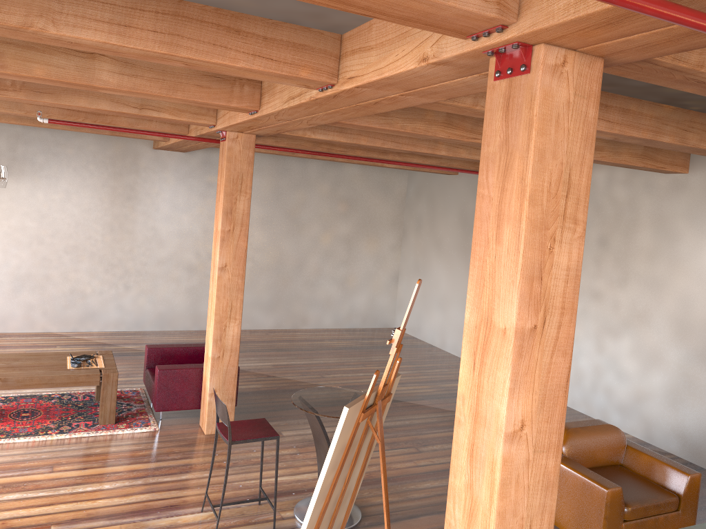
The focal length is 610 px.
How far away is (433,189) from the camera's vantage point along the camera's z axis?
1147cm

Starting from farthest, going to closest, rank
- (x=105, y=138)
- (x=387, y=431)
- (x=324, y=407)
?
(x=105, y=138), (x=387, y=431), (x=324, y=407)

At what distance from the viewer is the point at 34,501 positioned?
4662 mm

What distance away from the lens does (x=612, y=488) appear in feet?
14.7

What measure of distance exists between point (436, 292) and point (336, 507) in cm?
820

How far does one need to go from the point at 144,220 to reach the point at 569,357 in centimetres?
909

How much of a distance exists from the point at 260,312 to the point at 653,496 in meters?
7.68

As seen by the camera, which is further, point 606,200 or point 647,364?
point 606,200

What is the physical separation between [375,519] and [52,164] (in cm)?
760

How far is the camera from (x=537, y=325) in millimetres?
2170

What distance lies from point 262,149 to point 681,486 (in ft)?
22.2

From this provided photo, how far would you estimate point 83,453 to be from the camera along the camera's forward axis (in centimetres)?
555

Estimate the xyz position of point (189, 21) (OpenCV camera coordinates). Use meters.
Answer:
(-0.80, -1.05, 2.98)

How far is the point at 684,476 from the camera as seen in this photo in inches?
191

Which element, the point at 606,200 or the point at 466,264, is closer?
the point at 606,200

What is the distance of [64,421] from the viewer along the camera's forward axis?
6206 millimetres

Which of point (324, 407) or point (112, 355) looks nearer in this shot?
point (324, 407)

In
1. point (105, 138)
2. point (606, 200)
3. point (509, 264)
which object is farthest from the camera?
point (105, 138)

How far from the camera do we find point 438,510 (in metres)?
5.06

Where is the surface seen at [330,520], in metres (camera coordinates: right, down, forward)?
(-0.12, 1.48, 3.19)

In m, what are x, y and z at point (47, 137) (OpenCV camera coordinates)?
(-4.76, -1.54, 9.51)

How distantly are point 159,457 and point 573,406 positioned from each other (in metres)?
5.34

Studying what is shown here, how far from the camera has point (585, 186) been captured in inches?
87.0
